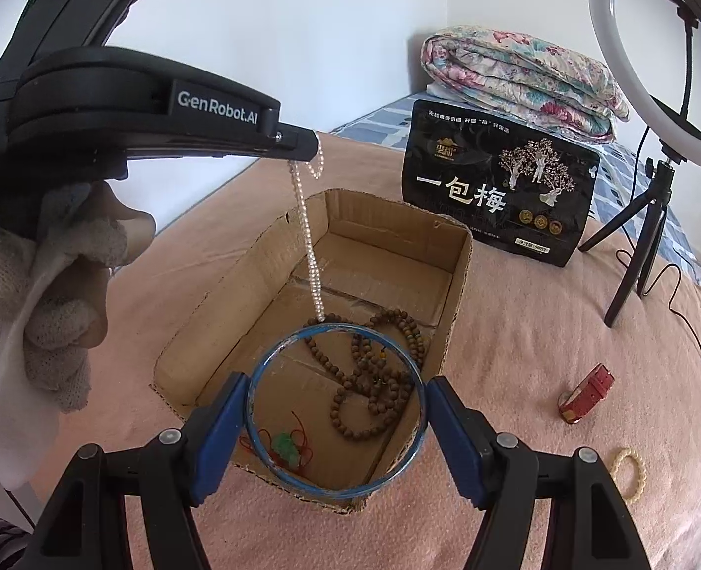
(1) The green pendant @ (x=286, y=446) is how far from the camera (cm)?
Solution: Somewhere near 19.7 centimeters.
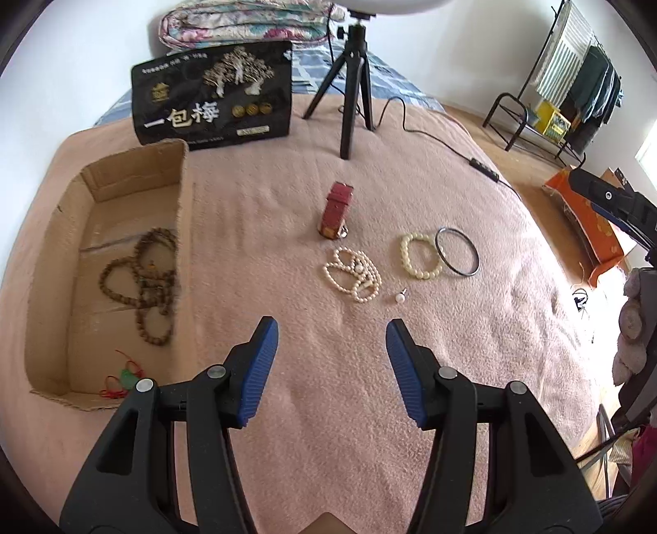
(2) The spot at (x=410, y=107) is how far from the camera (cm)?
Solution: Somewhere near 50.7 centimeters.
